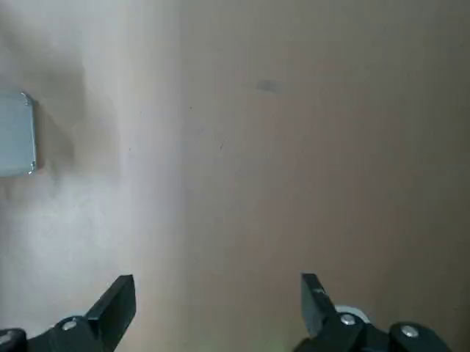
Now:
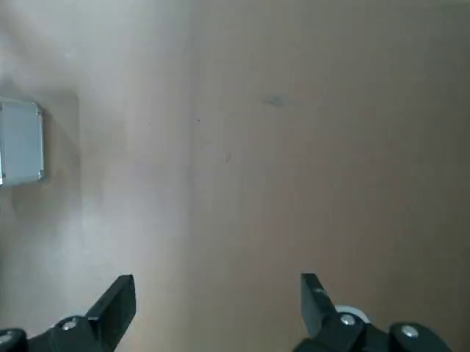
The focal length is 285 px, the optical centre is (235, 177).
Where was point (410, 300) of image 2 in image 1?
[408, 286]
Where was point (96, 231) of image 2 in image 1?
[91, 222]
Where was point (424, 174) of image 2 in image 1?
[421, 159]
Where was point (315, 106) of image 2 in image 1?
[310, 92]
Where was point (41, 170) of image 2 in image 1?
[33, 162]
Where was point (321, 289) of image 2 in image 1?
on the gripper
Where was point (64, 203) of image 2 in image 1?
[58, 195]
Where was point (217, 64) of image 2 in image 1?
[209, 50]
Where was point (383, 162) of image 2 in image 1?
[380, 148]
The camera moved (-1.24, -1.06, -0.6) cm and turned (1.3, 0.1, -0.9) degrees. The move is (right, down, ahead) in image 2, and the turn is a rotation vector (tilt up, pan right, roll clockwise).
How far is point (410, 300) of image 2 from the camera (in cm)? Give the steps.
Match in image 1: (408, 286)
Lens distortion: small
Without the rotation = (408, 286) rotated by (-1.3, -0.1, 0.9) degrees = (407, 296)
Shift in y = 296 - 300 = -4 px, too small to triangulate
Depth ≈ 63.5 cm
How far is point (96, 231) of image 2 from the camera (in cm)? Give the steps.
Match in image 1: (91, 222)
Lens distortion: small
Without the rotation = (91, 222) rotated by (-1.3, -0.1, 0.9) degrees = (89, 226)
Shift in x = 89 - 96 = -7 px, too small to triangulate
Depth ≈ 61.8 cm
